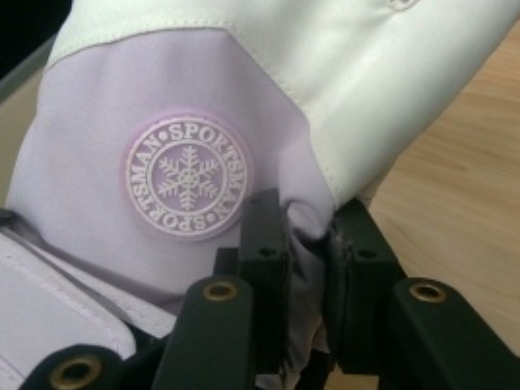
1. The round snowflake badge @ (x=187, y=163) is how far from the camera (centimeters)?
9.2
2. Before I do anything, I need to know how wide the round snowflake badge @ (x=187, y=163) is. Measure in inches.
1.1
